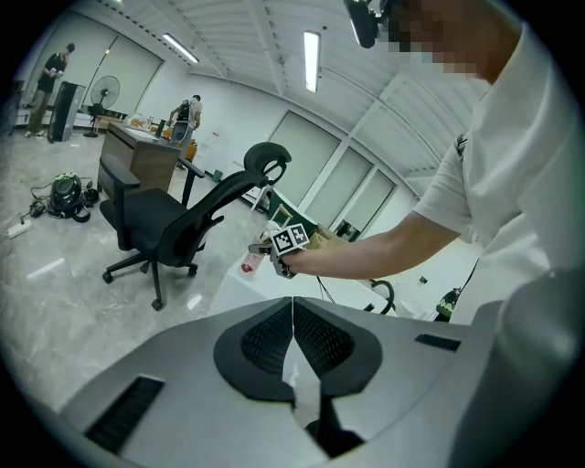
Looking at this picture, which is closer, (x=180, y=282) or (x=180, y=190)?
(x=180, y=282)

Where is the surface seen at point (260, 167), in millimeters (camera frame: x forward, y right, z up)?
(504, -126, 256)

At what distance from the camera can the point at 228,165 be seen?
312.3 cm

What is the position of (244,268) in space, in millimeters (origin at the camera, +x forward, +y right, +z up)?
(493, -178, -132)

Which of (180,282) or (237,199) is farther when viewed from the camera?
(237,199)

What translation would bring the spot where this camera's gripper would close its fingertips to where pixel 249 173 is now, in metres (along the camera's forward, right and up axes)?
(0.308, -0.148, 0.248)

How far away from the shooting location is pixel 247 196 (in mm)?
2898

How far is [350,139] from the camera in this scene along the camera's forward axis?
2.799 metres

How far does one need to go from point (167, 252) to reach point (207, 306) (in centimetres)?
53.3

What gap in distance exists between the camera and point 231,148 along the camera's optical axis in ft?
9.842

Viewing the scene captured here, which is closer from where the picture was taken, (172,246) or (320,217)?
(172,246)

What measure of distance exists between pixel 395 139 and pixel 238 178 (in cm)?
319.1

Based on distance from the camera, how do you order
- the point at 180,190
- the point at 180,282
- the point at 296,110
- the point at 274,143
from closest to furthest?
1. the point at 274,143
2. the point at 180,282
3. the point at 180,190
4. the point at 296,110

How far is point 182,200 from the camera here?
83.0 cm

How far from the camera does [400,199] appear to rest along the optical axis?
9.995 feet

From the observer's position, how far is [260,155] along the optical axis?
457 millimetres

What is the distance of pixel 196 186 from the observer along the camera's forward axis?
2255 mm

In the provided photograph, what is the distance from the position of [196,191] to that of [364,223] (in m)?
3.886

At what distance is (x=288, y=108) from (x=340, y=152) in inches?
65.50

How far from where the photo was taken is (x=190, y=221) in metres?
0.452

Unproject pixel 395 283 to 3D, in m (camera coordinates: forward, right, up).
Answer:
(2.526, 2.265, -1.119)

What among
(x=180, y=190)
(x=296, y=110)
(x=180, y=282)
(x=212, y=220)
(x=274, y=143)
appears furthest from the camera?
(x=296, y=110)

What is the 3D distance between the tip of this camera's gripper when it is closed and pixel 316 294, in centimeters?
67.6

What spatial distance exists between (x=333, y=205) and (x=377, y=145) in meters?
1.815

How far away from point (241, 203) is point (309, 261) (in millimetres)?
2883

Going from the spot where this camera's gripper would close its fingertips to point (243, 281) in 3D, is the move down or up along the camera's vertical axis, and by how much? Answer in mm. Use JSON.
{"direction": "down", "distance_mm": 134}

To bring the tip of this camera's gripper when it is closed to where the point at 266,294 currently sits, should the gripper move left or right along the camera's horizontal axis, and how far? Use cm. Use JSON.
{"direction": "left", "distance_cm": 11.0}
